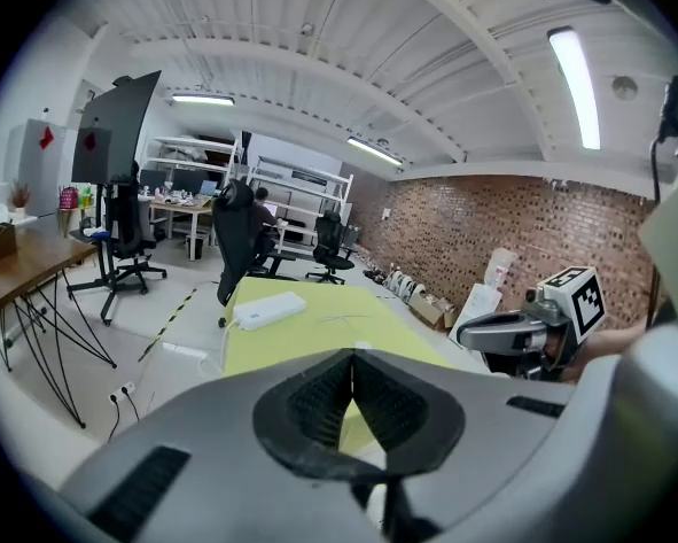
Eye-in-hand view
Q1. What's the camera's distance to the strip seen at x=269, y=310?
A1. 472 mm or so.

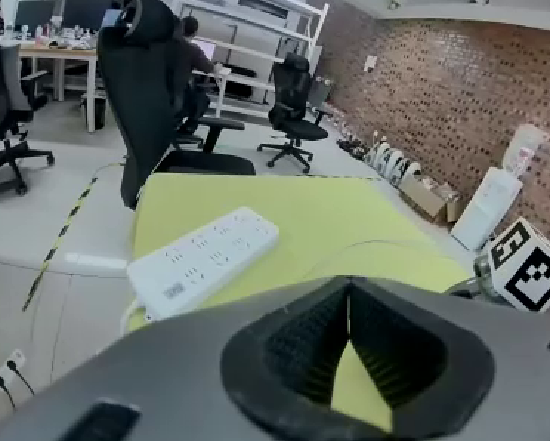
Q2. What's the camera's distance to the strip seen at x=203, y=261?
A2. 310 mm or so.

